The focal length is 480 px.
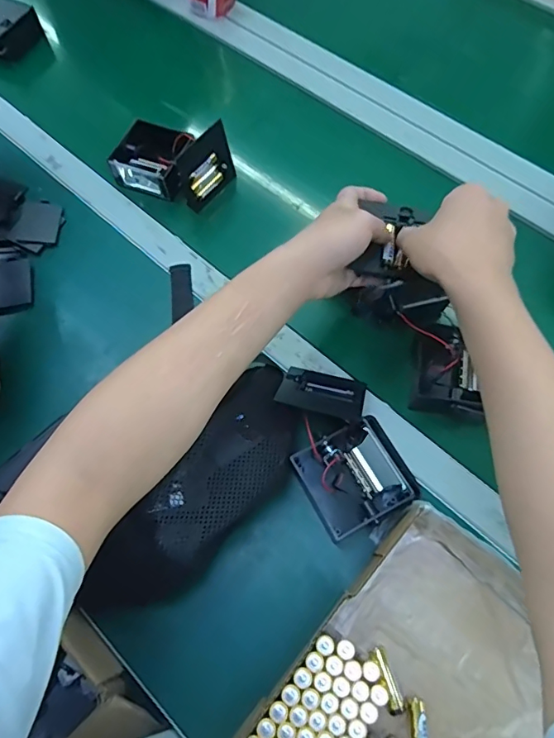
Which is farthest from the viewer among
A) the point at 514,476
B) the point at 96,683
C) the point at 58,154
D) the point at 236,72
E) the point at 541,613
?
the point at 236,72

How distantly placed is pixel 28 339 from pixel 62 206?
0.593 feet

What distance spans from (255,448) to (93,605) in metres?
0.19

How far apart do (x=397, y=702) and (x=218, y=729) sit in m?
0.15

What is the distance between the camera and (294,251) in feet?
1.37

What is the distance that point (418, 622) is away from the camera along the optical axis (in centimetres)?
41.3

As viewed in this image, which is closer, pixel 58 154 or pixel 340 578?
pixel 340 578

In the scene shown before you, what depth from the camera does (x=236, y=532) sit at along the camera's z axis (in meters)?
0.45

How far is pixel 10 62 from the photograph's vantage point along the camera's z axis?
0.82 meters

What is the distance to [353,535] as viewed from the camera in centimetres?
44.6

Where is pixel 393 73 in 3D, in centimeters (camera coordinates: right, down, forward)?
(30.3, -76.8, 129.9)

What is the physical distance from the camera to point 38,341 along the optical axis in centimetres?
57.5

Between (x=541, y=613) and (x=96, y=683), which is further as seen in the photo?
(x=96, y=683)

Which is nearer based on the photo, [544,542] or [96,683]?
[544,542]

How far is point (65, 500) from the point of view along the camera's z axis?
1.037ft

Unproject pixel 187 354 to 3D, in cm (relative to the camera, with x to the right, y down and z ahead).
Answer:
(-6.9, -1.1, 37.2)

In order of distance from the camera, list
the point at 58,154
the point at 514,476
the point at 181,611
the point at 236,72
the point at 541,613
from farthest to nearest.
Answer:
1. the point at 236,72
2. the point at 58,154
3. the point at 181,611
4. the point at 514,476
5. the point at 541,613

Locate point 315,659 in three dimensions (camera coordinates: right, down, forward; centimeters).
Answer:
(3.0, 22.4, 36.4)

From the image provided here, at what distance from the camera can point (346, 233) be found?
42.6 cm

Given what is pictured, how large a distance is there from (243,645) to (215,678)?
3.4 centimetres

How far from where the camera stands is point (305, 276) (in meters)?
0.42

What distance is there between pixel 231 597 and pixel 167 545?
97 mm

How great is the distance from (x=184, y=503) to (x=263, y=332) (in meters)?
0.16
